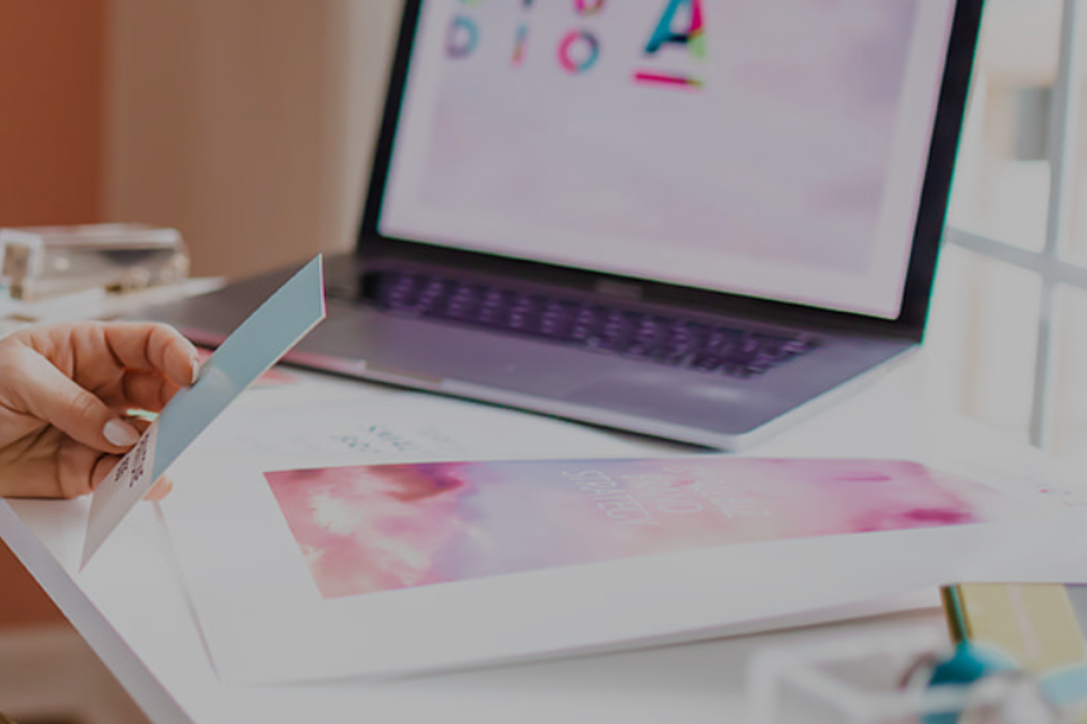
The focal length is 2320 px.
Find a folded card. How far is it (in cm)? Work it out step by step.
Pixel: (207, 397)
Edges: (79, 563), (322, 257)
Apparent size = sqrt((322 - 79)**2 + (563 - 257)**2) = 391 px
True size ~ 14.2 cm
Distance = focal length * true size / apparent size = 2320 * 14.2 / 391 = 84.3 cm
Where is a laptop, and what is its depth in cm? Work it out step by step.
Pixel: (652, 158)
Edges: (201, 341), (979, 14)
Apparent size = sqrt((979 - 201)**2 + (341 - 14)**2) = 844 px
True size ~ 43.2 cm
Distance = focal length * true size / apparent size = 2320 * 43.2 / 844 = 118.7 cm
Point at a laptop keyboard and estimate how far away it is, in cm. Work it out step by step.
Pixel: (588, 325)
Edges: (366, 292), (812, 348)
Apparent size = sqrt((812 - 366)**2 + (348 - 292)**2) = 450 px
True size ~ 22.4 cm
Distance = focal length * true size / apparent size = 2320 * 22.4 / 450 = 115.5 cm
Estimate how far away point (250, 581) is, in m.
0.849
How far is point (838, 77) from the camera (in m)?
1.152
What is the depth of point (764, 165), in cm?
117.3
